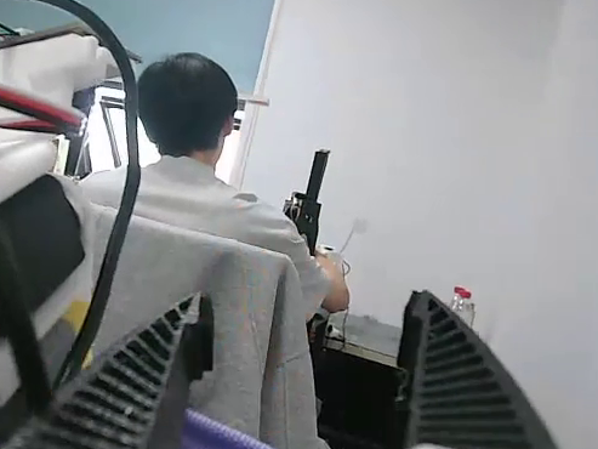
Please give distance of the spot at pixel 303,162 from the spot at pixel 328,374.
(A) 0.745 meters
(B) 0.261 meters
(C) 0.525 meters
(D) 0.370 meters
A

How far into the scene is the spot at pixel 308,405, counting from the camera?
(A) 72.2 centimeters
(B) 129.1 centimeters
A

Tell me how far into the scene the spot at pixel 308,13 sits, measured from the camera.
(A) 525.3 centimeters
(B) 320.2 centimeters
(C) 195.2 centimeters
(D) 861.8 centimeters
C

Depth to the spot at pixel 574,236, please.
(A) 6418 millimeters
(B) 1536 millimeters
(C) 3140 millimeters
B

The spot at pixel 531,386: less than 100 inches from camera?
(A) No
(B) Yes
B

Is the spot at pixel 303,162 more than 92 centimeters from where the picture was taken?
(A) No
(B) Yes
B

